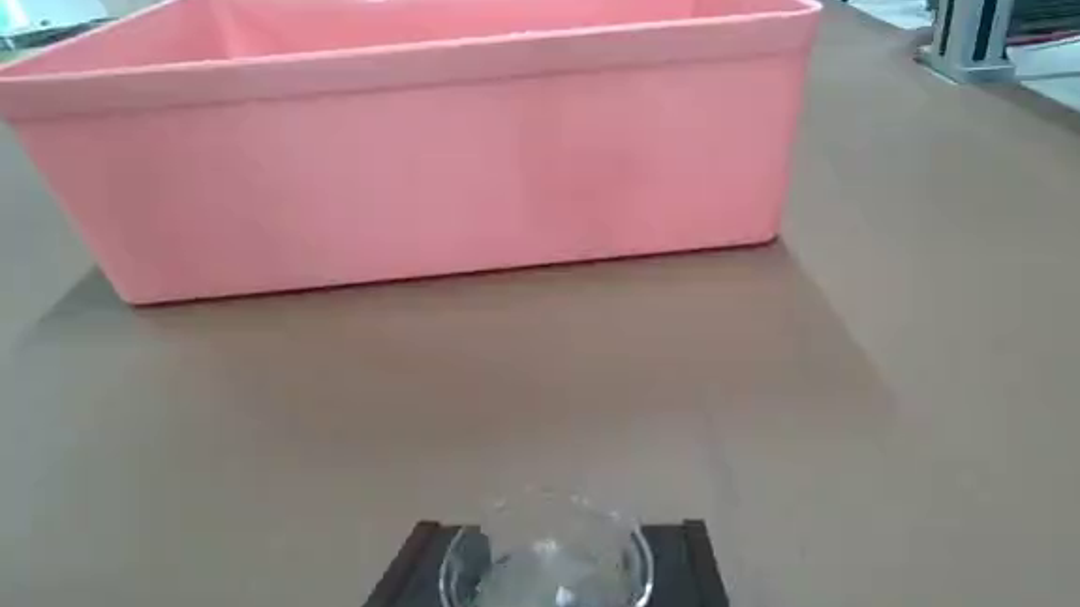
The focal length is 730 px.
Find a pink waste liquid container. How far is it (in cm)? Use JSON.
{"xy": [431, 153], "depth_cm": 28.9}
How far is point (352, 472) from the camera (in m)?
0.226
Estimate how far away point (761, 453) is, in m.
0.223
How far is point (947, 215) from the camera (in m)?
0.354
